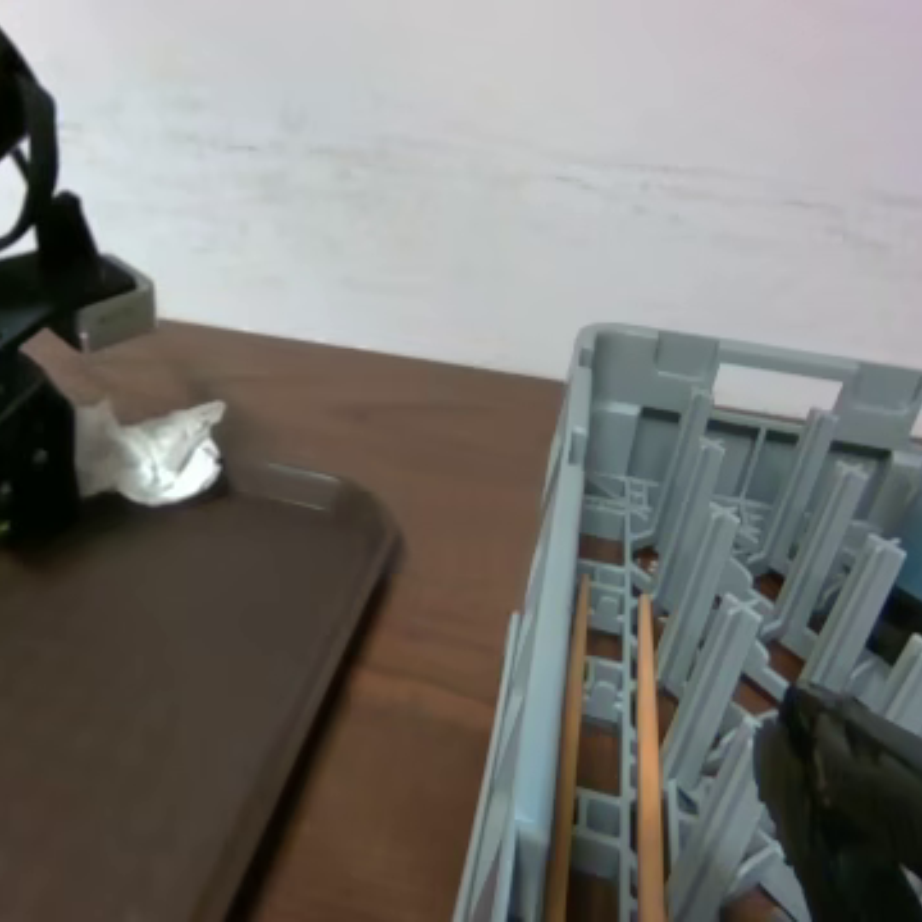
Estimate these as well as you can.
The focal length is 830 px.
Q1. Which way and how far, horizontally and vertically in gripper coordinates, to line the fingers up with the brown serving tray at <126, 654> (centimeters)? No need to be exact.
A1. Left by 9 centimeters and down by 14 centimeters

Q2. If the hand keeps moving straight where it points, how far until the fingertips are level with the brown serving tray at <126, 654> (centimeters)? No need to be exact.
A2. Approximately 20 centimeters

